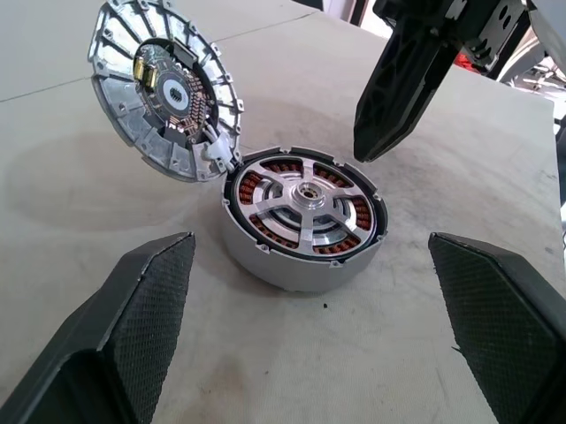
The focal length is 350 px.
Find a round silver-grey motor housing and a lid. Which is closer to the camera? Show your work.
Round silver-grey motor housing: at (305, 216), depth ≈ 19.9 cm
Lid: at (164, 87), depth ≈ 17.0 cm
Compare the depths: 17.0 < 19.9
Answer: lid
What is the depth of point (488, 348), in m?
0.073
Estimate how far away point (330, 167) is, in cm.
23.3
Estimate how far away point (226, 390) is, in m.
0.161
